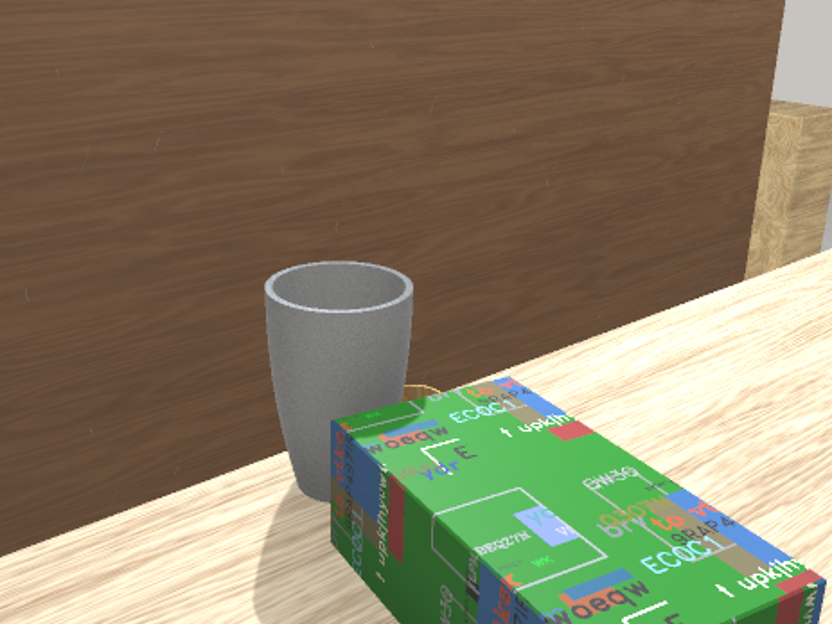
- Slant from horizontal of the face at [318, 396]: 84 degrees
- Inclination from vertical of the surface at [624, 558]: 90 degrees
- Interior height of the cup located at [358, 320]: 8.8 cm
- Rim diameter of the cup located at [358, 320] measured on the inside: 5.5 cm
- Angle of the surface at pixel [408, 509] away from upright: 1 degree
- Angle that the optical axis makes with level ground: 22 degrees
